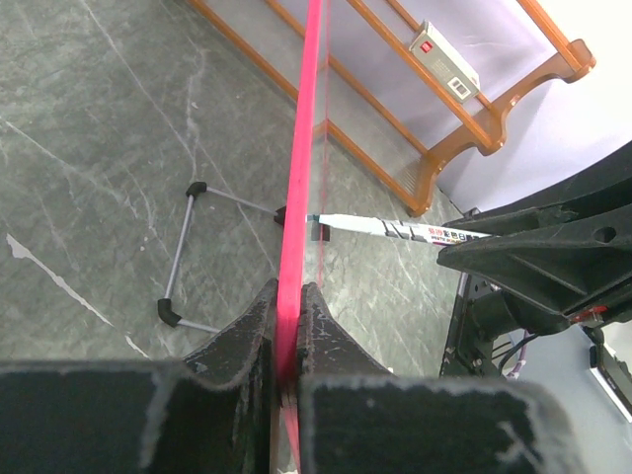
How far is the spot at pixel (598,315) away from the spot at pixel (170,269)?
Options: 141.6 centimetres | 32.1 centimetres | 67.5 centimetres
32.1 centimetres

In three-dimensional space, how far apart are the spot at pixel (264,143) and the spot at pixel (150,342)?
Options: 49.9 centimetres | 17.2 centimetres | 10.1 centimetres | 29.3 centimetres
29.3 centimetres

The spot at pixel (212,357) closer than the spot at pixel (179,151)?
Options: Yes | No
Yes

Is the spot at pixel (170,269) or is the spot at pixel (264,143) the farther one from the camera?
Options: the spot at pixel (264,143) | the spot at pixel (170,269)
the spot at pixel (264,143)

